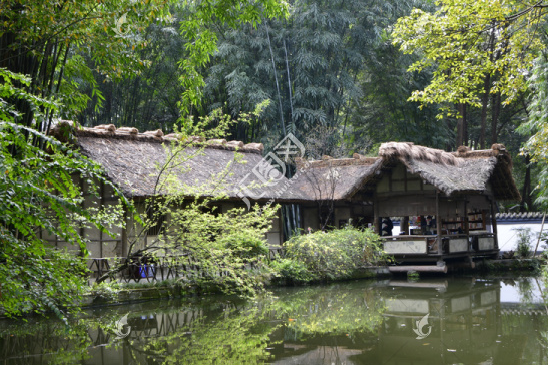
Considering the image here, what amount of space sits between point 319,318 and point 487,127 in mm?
19165

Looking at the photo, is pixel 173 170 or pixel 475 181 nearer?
pixel 173 170

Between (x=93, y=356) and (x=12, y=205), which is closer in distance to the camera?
(x=12, y=205)

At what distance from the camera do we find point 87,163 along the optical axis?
3.52 meters

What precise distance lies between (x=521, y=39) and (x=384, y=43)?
1080cm

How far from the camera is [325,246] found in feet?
45.9

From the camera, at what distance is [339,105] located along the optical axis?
20641 millimetres

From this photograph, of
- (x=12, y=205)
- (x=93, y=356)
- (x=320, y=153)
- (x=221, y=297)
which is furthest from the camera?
(x=320, y=153)

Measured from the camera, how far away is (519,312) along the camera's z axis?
31.1 ft

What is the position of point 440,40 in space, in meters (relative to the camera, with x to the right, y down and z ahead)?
(2.67, -2.28, 9.68)

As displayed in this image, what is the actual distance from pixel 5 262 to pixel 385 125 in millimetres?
21188

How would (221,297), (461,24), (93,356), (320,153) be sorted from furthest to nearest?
1. (320,153)
2. (221,297)
3. (461,24)
4. (93,356)

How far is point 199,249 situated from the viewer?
10993mm

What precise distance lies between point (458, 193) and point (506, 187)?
3484mm

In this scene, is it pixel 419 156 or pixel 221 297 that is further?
pixel 419 156

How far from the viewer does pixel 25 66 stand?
679 cm

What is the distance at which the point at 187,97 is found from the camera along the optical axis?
10652 millimetres

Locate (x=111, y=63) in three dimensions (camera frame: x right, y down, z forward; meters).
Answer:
(-1.73, -1.27, 6.45)

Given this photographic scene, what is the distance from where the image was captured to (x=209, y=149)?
16.0 meters

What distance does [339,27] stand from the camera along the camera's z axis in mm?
19810

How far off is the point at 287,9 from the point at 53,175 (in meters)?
7.22

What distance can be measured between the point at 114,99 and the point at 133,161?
28.8 ft

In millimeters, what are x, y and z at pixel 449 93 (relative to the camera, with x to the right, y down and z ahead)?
(2987, -1512, 10296)
